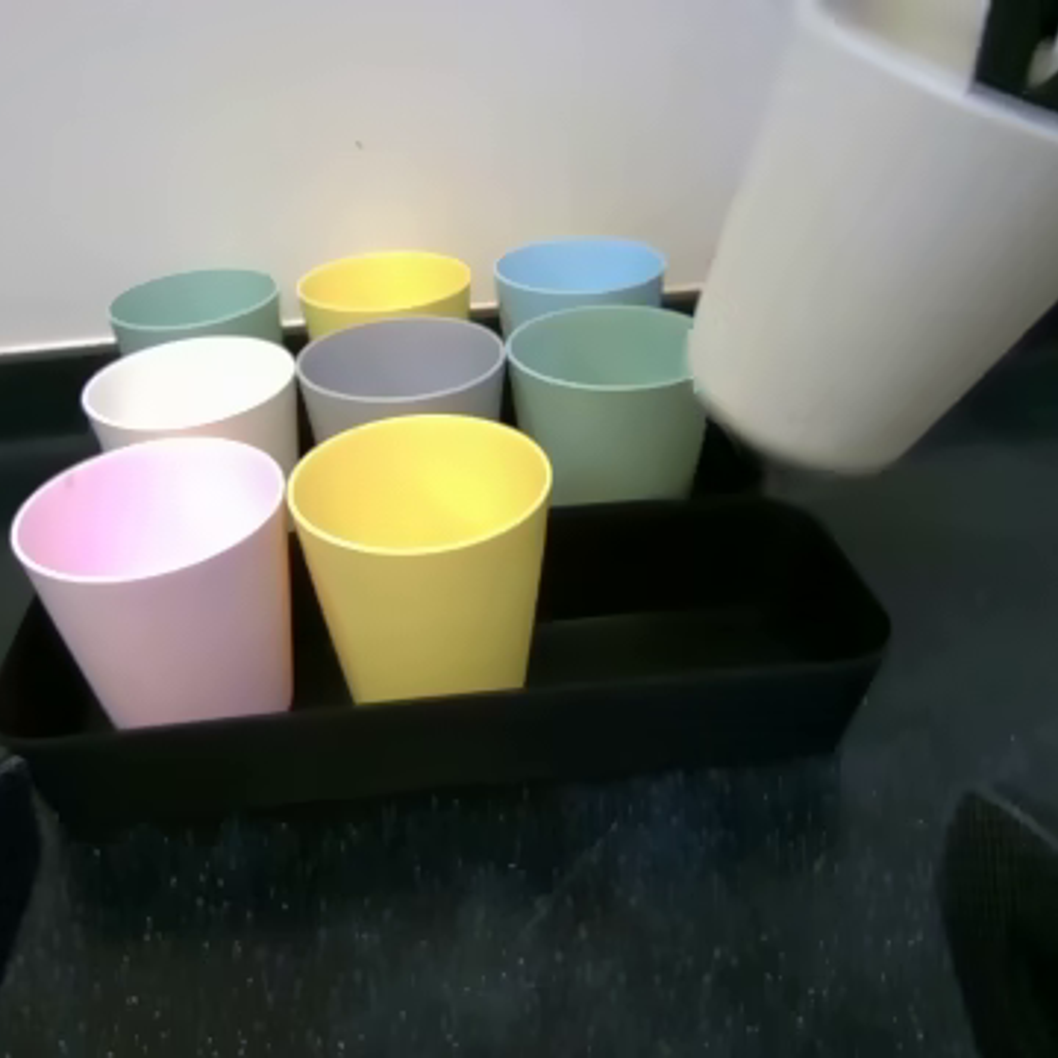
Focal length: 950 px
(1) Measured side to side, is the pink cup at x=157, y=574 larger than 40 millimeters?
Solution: Yep
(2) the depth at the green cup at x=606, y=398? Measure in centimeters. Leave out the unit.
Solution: 34.9
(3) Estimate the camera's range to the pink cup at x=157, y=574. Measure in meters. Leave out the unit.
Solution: 0.253
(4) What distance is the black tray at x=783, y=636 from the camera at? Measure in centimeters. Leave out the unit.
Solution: 35.2
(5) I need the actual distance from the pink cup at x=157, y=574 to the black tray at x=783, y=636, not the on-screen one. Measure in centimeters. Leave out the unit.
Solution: 22.7
